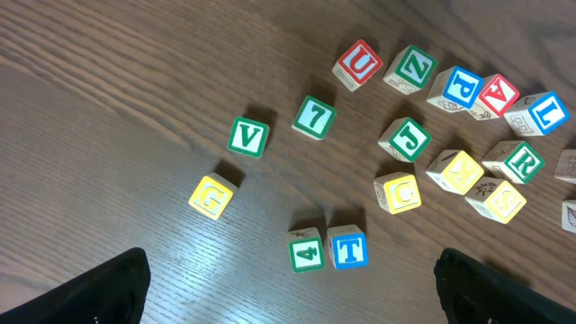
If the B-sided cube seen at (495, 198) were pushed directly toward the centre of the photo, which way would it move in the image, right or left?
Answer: Left.
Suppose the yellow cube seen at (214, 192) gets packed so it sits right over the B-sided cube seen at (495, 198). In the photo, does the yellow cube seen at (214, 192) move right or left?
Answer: Right.
